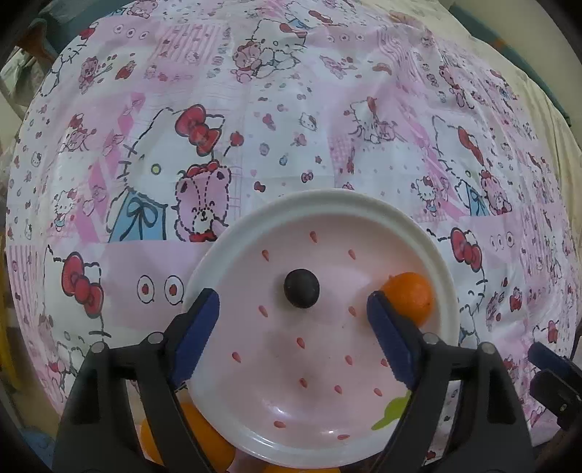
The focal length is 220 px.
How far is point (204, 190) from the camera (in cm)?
14.9
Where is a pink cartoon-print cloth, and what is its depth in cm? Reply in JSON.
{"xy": [178, 115], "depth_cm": 16.3}
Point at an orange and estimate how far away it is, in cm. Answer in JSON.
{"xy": [409, 291], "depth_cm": 12.4}
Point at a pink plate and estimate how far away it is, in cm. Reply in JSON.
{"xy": [298, 388], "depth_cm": 12.9}
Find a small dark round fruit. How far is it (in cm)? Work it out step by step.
Location: (302, 285)
Opposite edges: (301, 268), (301, 308)
Size in pixels = 308 - 268 = 40 px
Actual size ~ 2.6 cm
Depth = focal length * actual size / size in pixels = 220 * 2.6 / 40 = 14.3 cm
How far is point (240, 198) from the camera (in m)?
0.152
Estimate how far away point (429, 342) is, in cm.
6.6
